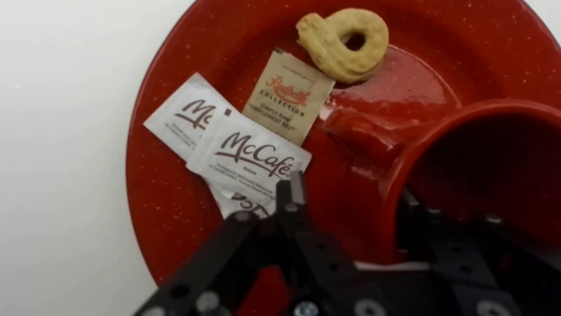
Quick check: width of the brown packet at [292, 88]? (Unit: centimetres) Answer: about 4.1 centimetres
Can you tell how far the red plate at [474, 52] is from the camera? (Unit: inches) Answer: about 7.4 inches
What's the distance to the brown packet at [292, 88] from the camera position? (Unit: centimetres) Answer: about 19.4 centimetres
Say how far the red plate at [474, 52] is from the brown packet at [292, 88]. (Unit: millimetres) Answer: about 107 millimetres
